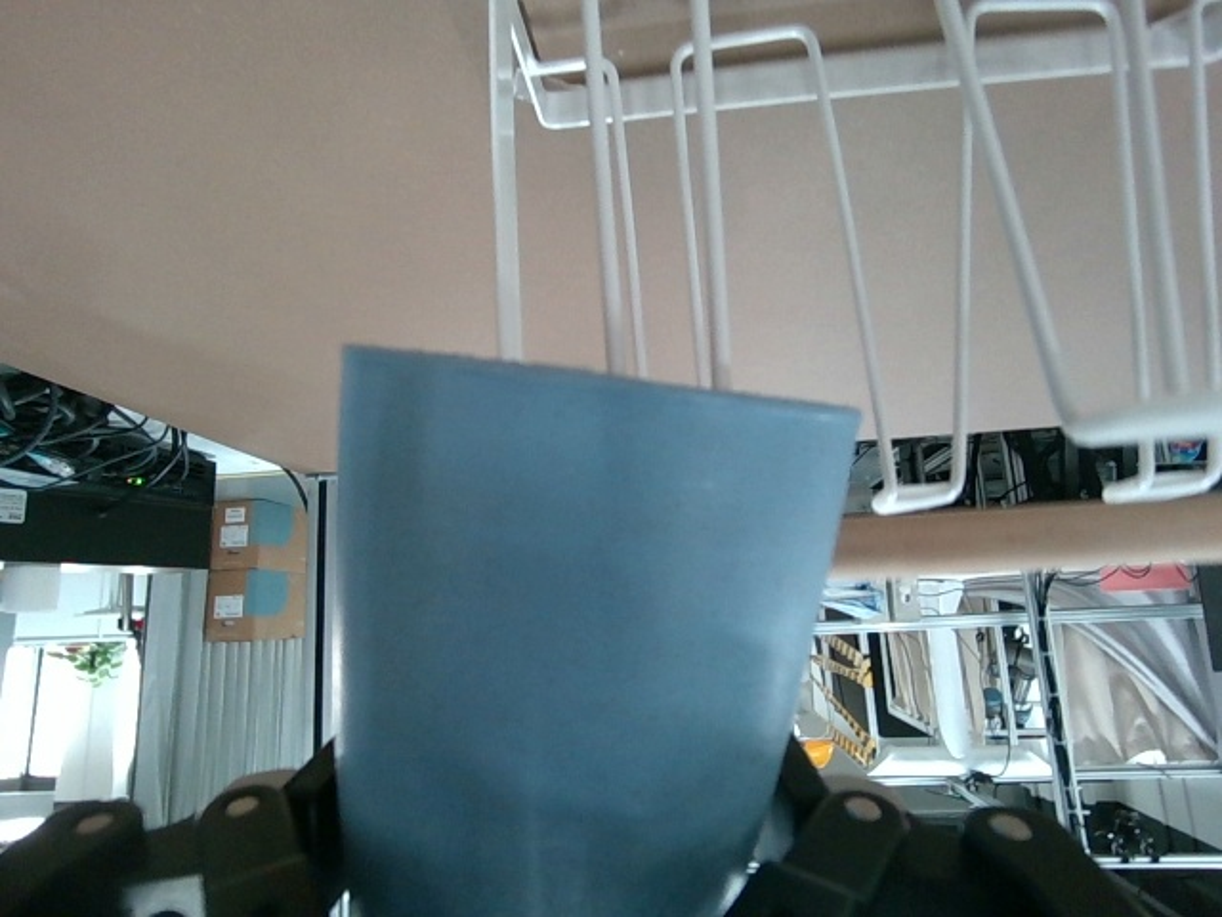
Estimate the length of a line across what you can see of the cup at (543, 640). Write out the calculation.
Actual size ≈ 6.4 cm
Opposite edges: (342, 630), (804, 653)
Size in the image = sqrt((804 - 342)^2 + (653 - 630)^2) = 463 px
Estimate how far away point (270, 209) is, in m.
0.326
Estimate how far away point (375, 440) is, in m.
0.090
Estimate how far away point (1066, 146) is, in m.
0.307
